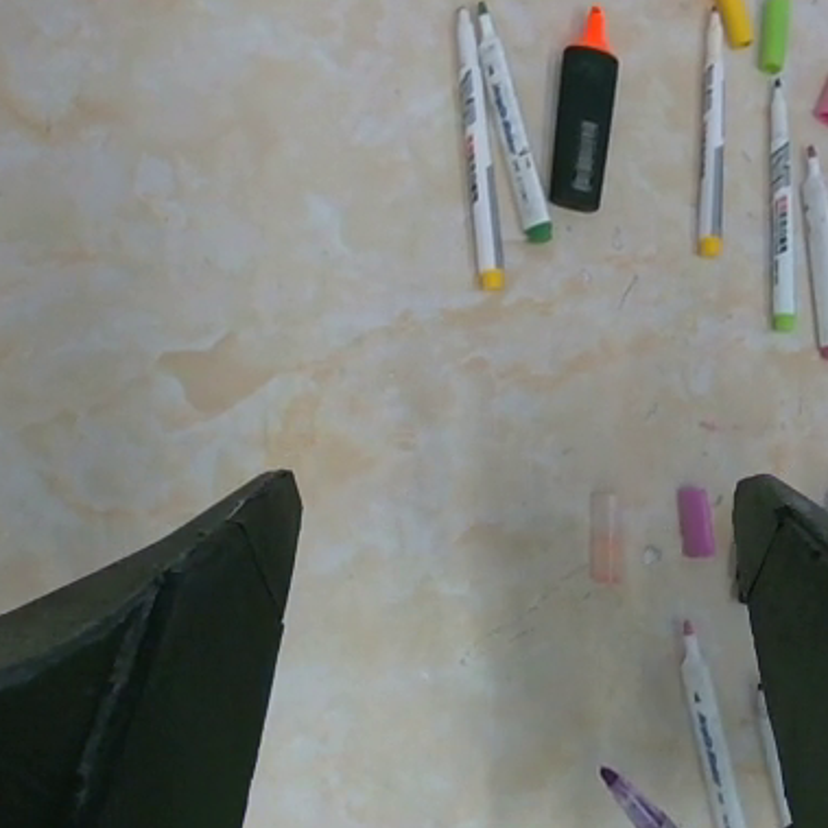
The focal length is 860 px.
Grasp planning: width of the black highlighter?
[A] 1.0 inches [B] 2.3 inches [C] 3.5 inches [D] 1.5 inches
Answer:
A
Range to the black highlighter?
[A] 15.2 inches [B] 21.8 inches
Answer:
A
